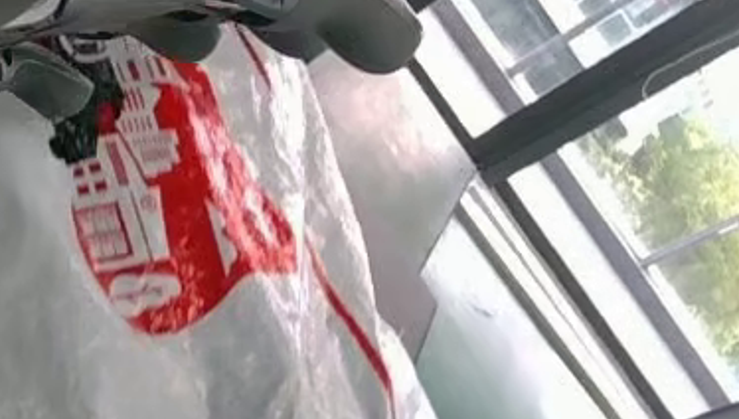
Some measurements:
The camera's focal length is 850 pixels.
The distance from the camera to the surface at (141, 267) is 7 inches.
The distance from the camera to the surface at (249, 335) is 8 inches.
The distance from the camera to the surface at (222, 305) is 8 inches.
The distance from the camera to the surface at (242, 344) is 8 inches.
